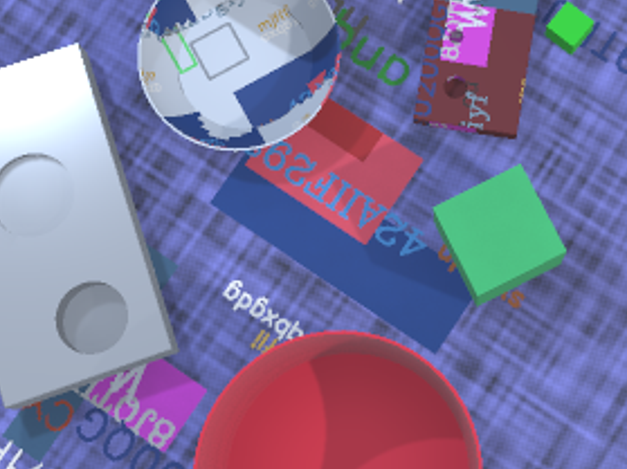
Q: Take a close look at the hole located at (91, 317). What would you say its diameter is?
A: 3.3 centimeters.
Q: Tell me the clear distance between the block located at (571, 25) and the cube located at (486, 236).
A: 6.9 centimeters.
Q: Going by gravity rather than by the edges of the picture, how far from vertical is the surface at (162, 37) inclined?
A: 36 degrees.
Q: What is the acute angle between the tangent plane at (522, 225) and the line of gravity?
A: 90 degrees.
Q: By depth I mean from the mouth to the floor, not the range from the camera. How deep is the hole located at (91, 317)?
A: 1.4 centimeters.
